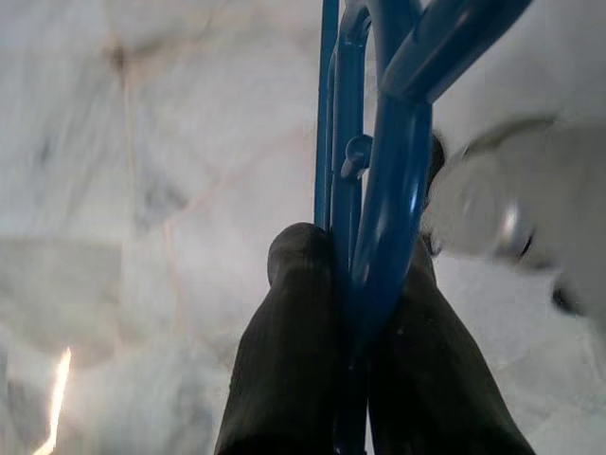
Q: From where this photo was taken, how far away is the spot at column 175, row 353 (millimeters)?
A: 680 millimeters, roughly.
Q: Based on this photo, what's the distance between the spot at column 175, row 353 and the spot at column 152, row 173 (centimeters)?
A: That's roughly 32.2 centimeters.
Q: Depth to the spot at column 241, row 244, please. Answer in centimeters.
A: About 62.6 centimeters.
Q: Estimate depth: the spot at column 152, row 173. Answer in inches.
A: Its depth is about 24.6 inches.
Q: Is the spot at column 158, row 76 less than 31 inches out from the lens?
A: yes
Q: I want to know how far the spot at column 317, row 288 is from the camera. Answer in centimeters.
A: It's about 6.7 centimeters away.
